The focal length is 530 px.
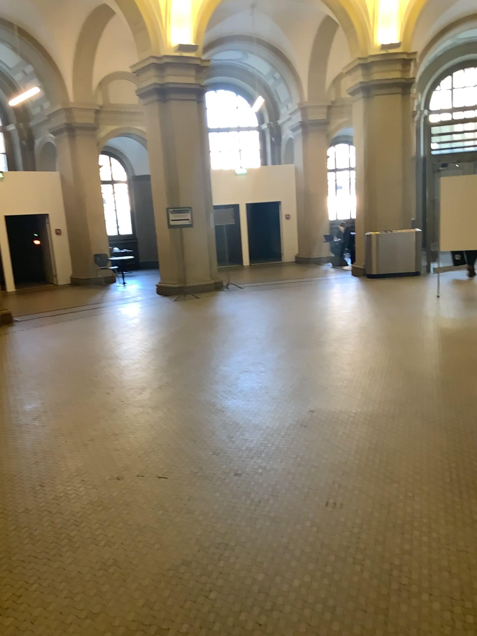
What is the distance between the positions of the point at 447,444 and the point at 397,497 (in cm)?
74

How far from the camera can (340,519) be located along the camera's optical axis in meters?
2.64

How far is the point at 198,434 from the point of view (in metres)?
3.79

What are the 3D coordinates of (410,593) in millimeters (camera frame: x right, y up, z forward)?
(690, -1131, 2109)

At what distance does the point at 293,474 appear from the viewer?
3.13 m

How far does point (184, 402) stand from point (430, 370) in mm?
2247

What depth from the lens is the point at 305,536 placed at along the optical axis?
252 cm

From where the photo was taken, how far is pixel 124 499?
9.66 ft

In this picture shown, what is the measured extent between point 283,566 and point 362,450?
4.08 ft

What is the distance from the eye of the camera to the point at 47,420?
166 inches

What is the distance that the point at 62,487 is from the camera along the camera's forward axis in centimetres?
313

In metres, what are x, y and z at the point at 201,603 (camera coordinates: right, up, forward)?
(-0.15, -1.19, 2.14)

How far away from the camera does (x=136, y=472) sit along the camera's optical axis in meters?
3.26

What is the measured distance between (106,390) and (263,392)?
1.46 metres

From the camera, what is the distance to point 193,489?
302cm

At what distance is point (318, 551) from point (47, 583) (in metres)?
1.21

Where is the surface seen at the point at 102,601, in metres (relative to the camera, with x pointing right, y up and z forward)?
(-0.56, -1.20, 2.17)
